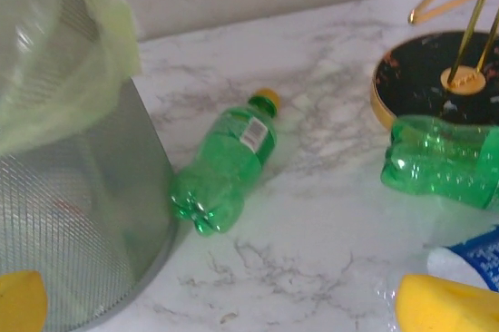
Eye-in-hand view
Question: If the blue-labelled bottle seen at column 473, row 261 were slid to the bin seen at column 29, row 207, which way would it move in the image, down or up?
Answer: up

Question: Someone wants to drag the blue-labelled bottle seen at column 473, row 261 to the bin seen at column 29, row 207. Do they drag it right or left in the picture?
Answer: left

